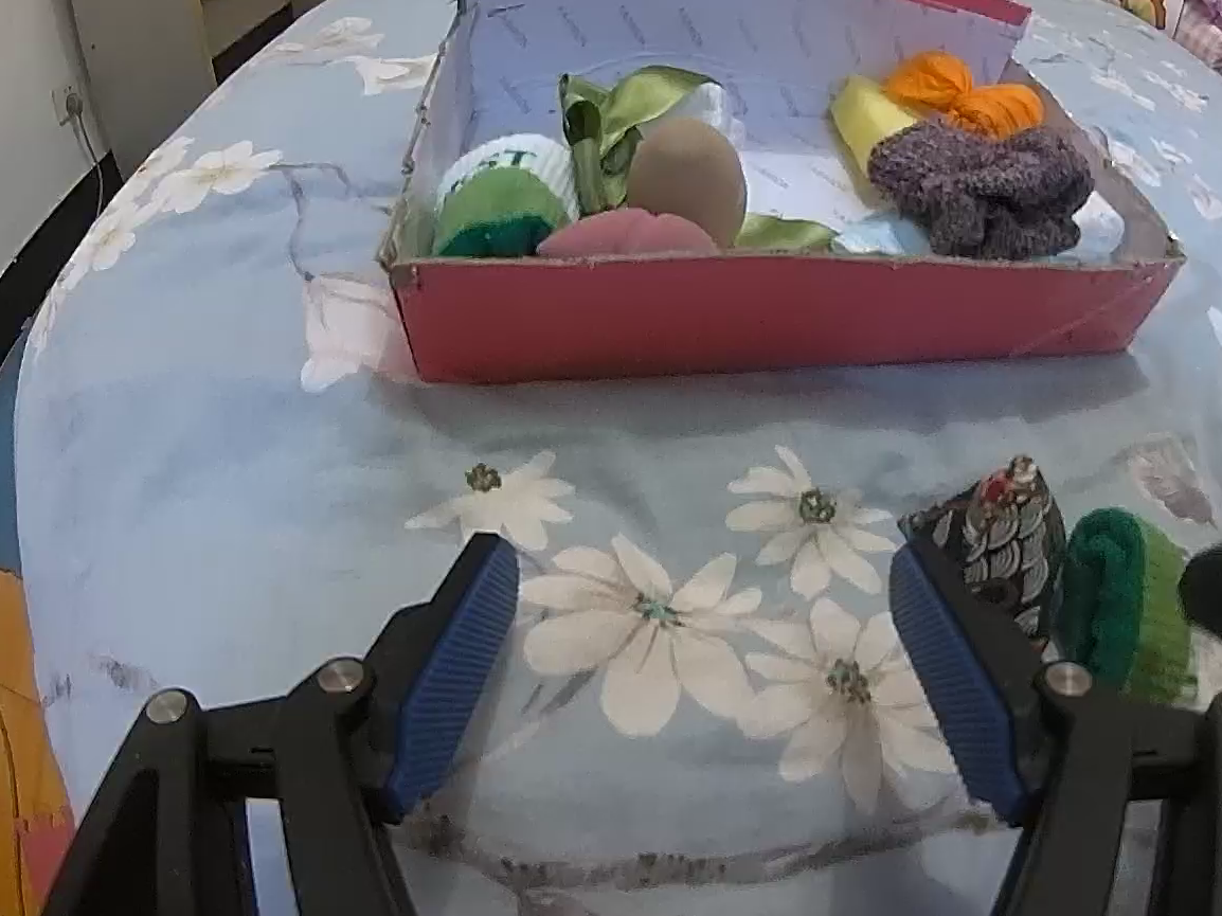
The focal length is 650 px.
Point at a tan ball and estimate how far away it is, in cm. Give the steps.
Pixel: (687, 171)
Edges: (637, 151), (746, 200)
Size in pixels = √((746 − 637)² + (200 − 151)²) = 120 px
Physical size ≈ 3.8 cm
Distance from the camera = focal length × physical size ÷ size in pixels = 650 × 3.8 ÷ 120 = 20.6 cm
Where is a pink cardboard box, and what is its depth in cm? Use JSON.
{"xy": [776, 22], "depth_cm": 26.9}
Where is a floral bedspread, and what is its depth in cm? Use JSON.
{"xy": [700, 807], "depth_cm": 10.3}
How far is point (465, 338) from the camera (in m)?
0.166
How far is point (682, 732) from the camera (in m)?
0.114
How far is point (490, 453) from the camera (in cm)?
16.5
